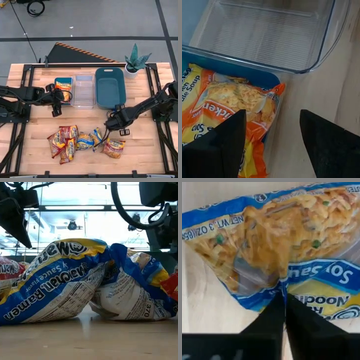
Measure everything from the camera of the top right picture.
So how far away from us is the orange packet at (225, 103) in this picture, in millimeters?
170 millimeters.
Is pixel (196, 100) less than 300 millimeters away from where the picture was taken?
Yes.
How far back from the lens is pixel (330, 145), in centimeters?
7.1 centimeters.
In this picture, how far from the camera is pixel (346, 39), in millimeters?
257 millimeters.
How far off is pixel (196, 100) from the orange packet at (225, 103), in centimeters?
7.0 centimeters.
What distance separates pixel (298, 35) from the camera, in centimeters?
26.9 centimeters.
